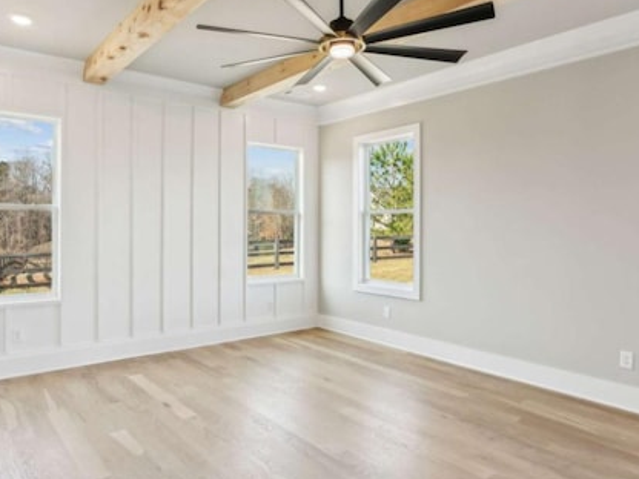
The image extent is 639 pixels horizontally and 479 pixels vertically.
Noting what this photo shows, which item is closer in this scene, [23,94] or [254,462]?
[254,462]

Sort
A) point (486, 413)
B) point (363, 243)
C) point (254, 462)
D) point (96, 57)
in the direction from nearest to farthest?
point (254, 462)
point (486, 413)
point (96, 57)
point (363, 243)

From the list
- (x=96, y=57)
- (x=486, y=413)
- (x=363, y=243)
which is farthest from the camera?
(x=363, y=243)

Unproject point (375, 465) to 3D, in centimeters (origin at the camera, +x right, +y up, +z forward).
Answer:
(31, -126, 267)

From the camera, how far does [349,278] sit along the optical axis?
5899 millimetres

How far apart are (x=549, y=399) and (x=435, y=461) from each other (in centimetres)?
149

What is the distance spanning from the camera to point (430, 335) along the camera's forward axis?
4926mm

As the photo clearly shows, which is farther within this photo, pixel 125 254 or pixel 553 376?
pixel 125 254

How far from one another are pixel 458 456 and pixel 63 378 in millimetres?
3278

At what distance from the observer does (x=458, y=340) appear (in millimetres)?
4677

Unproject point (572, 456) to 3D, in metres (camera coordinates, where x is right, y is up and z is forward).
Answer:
(1.46, -1.26, 2.82)

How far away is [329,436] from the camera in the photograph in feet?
9.98

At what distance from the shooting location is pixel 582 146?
3.80 meters

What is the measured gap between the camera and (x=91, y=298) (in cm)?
456

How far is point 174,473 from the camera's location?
2.55 meters

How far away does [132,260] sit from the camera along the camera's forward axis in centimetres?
478

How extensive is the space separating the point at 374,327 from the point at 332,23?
11.9 feet

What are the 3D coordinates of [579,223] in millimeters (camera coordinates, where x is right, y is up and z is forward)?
(2051, 126, 3835)

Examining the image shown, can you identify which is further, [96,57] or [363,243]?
[363,243]

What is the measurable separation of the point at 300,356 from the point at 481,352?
1.75 m

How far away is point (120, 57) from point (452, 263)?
11.4 ft

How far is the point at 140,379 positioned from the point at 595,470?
3.34m

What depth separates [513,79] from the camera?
4.23 m
